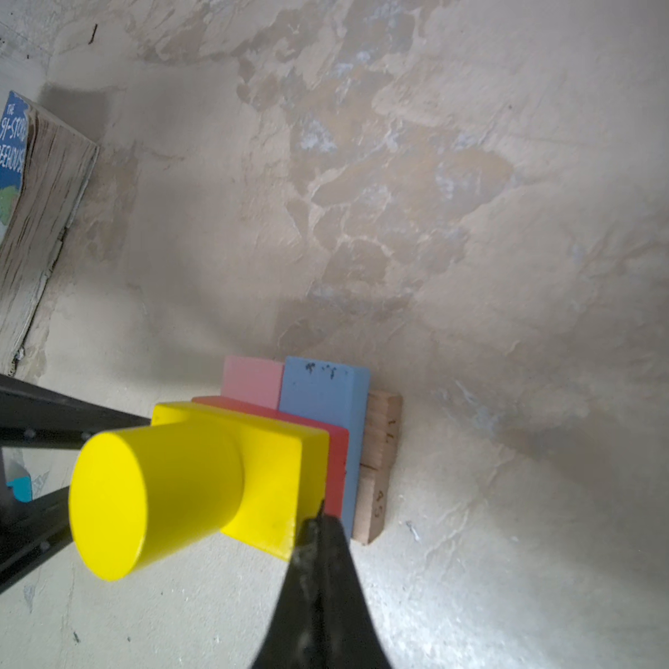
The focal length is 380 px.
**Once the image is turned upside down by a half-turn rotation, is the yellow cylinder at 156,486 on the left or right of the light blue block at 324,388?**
right

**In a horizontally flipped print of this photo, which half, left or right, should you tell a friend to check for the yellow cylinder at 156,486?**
right

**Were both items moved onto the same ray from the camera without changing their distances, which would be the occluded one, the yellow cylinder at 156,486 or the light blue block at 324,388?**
the light blue block

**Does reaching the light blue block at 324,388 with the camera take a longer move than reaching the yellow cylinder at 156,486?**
yes

